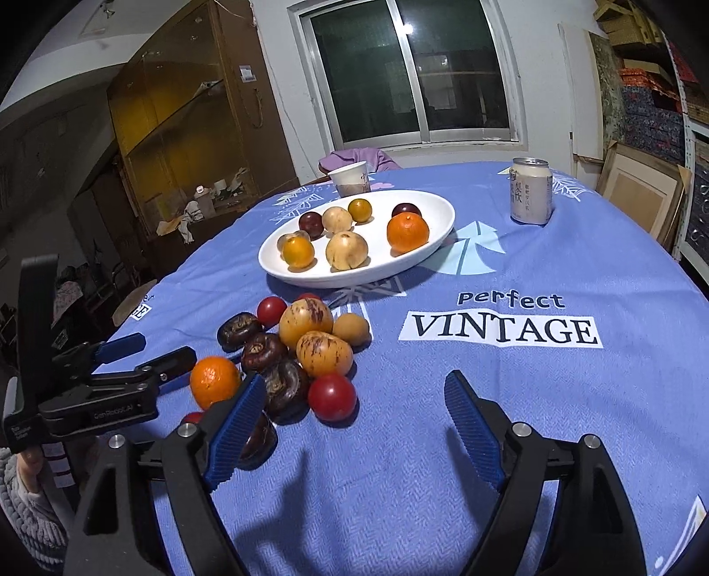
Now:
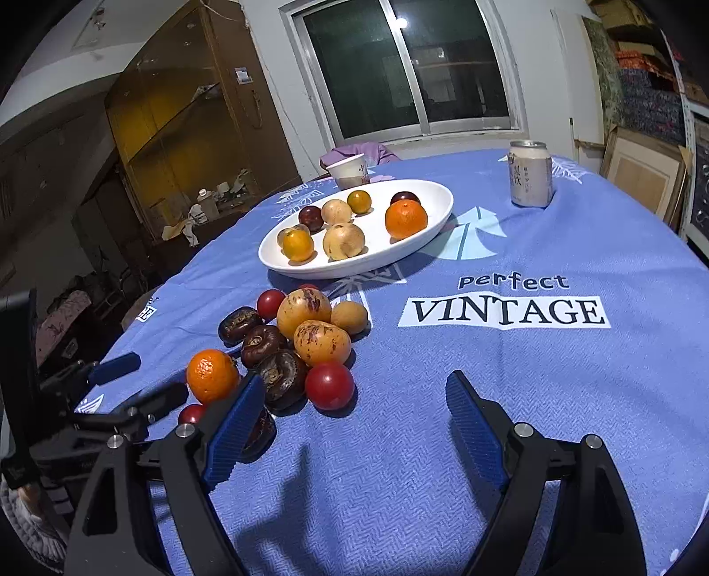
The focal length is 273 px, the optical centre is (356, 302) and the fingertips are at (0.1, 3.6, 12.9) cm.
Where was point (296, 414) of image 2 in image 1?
[298, 423]
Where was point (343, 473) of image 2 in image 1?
[346, 482]
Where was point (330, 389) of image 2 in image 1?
[333, 401]
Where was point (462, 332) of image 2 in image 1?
[461, 348]
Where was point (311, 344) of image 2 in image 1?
[315, 356]
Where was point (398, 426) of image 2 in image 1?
[400, 437]
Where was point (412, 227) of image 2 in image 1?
[414, 241]
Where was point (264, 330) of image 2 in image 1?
[265, 338]
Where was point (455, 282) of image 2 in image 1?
[454, 298]
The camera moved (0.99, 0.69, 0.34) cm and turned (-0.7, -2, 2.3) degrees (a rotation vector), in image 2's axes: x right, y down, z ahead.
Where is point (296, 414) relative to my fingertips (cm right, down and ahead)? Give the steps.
In image 1: (298, 423)
Lens distortion: small
Corrected for the turn = (298, 423) rotated by (0.7, 2, -2.3) degrees = (313, 420)
Shift in x = 313 - 296 = 17 px
Pixels from centre = 313 - 356 = -43 px
Depth = (focal length × move right - pixels from centre × move ahead) / shift = (273 × 0.99 - (-43) × 0.34) / 17 = (270.27 - (-14.62)) / 17 = 284.89 / 17 = 16.8 cm
Right of the camera ≈ -3.9 cm
Down from the camera ≈ 7.4 cm
From the fingertips = (right, down, depth) - fingertips = (-3.9, 7.4, 16.8) - (0.1, 3.6, 12.9) = (-4.0, 3.8, 3.9) cm
Between the fingers? no
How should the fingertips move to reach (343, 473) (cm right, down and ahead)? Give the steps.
In image 1: (346, 482)
Lens distortion: significant, but it mostly cancels in the depth
Corrected for the turn = (346, 482) rotated by (0.7, 2, -2.3) degrees = (363, 477)
Shift in x = 363 - 343 = 20 px
Pixels from centre = 363 - 356 = 7 px
Depth = (focal length × move right - pixels from centre × move ahead) / shift = (273 × 0.99 - 7 × 0.34) / 20 = (270.27 - 2.38) / 20 = 267.89 / 20 = 13.4 cm
Right of the camera ≈ -0.7 cm
Down from the camera ≈ 9.8 cm
From the fingertips = (right, down, depth) - fingertips = (-0.7, 9.8, 13.4) - (0.1, 3.6, 12.9) = (-0.8, 6.2, 0.5) cm
Between the fingers? no
